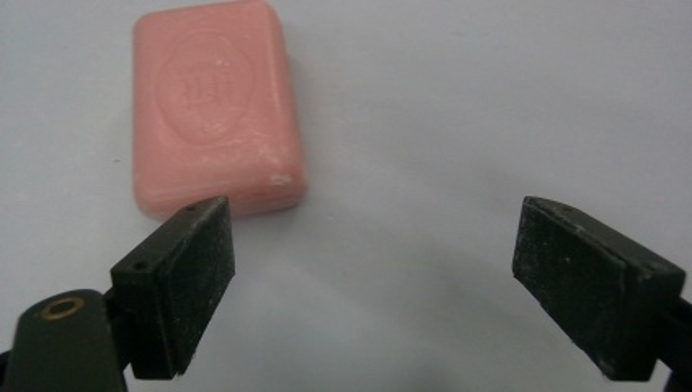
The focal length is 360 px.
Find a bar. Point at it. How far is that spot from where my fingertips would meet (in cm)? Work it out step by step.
Where the fingertips would meet: at (373, 216), depth ≈ 11.2 cm
Bar: at (214, 105), depth ≈ 11.1 cm
Forward = object depth − fingertip depth = 11.1 − 11.2 = -0.1 cm
Right of the fingertips ≈ -5.0 cm
Down from the fingertips ≈ -3.5 cm
Straight-line distance = √(forward² + right² + down²) = √((-0.1)² + (-5.0)² + (-3.5)²) = 6.1 cm
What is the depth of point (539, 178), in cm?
13.0
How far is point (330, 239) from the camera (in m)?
0.125
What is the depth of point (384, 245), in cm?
12.4
